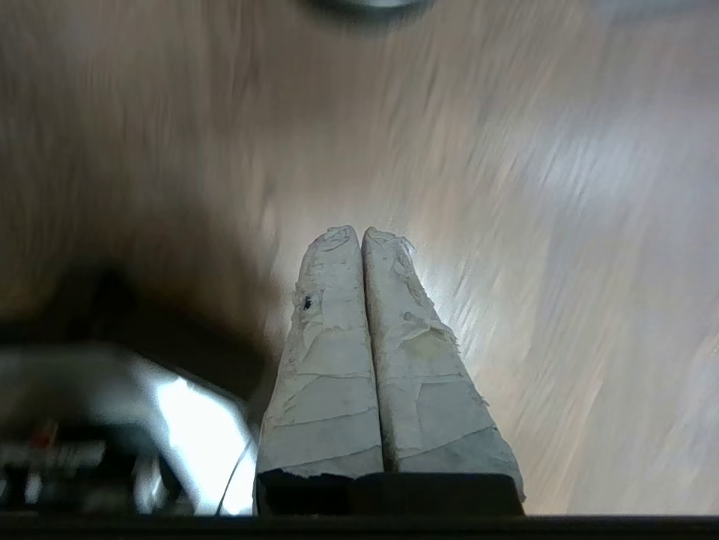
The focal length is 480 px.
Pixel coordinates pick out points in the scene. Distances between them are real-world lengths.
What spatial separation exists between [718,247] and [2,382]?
0.947 meters

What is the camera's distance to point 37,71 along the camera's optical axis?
23.13 inches

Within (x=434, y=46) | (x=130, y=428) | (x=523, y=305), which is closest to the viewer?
(x=130, y=428)

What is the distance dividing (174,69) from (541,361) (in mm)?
701

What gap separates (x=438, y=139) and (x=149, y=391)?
1.554 ft

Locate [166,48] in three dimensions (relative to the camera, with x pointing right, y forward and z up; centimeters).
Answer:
(-24.4, 58.6, 27.9)

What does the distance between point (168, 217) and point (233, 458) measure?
34.7 cm

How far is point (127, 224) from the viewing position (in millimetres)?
679

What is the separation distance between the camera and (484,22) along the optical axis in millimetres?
598

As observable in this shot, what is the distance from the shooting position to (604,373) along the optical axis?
82.6 centimetres

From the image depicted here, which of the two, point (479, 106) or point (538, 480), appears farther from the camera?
point (538, 480)

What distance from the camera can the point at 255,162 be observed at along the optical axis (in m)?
0.651

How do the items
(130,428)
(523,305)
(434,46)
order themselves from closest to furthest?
(130,428)
(434,46)
(523,305)

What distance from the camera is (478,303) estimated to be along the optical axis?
2.495 feet

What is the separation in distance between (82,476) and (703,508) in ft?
3.532

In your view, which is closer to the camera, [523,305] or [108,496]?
[108,496]

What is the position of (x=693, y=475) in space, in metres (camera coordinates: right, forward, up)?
(0.610, 0.932, -0.378)

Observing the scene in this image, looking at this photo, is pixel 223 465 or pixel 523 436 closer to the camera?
pixel 223 465

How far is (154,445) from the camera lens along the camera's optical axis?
0.540 m

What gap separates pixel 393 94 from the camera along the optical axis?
2.051ft

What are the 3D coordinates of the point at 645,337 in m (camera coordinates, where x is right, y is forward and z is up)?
(0.448, 0.799, -0.108)

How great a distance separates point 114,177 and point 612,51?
67.0 centimetres

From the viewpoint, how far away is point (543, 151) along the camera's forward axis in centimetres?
66.8
